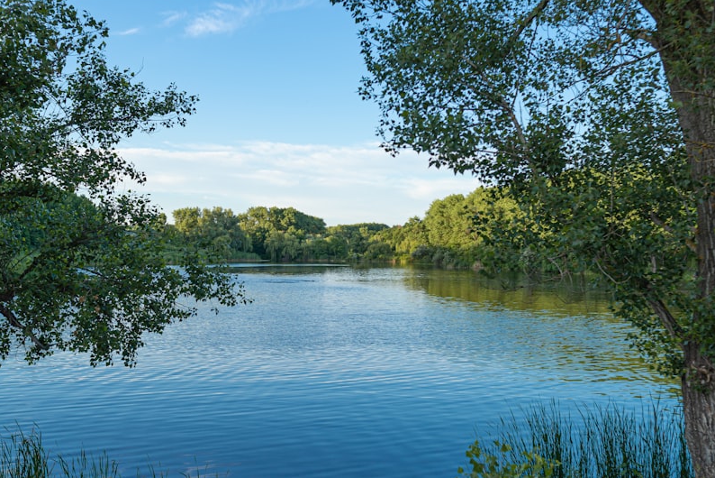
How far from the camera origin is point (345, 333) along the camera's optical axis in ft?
122

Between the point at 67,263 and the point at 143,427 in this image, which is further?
the point at 143,427

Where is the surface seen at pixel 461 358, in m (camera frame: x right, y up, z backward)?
(4.99, -5.72, -28.82)

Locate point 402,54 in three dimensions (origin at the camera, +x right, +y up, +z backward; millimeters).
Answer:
(807, 3342, -10763)

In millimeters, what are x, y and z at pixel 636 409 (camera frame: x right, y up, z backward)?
(9037, -5502, -19616)

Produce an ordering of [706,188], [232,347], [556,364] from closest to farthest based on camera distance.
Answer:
[706,188] → [556,364] → [232,347]

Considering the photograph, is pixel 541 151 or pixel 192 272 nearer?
pixel 541 151

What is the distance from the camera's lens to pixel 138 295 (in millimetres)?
11681

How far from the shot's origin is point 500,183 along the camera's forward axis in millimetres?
11132

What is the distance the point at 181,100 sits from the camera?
1341cm

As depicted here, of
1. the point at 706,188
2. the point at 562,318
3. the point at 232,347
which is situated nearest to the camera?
the point at 706,188

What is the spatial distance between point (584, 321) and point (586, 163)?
3169 centimetres

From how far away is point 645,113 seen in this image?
1016 cm

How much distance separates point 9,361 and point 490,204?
82.6 ft

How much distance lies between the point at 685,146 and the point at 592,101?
5.57ft

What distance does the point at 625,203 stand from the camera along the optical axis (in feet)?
32.3

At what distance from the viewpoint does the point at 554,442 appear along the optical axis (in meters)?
12.8

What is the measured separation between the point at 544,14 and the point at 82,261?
989 centimetres

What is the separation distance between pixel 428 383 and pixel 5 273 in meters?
16.6

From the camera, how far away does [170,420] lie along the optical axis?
18588 millimetres

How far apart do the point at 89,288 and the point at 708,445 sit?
10967 millimetres

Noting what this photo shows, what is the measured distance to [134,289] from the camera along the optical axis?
11.5 metres

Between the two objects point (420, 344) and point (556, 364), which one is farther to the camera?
point (420, 344)
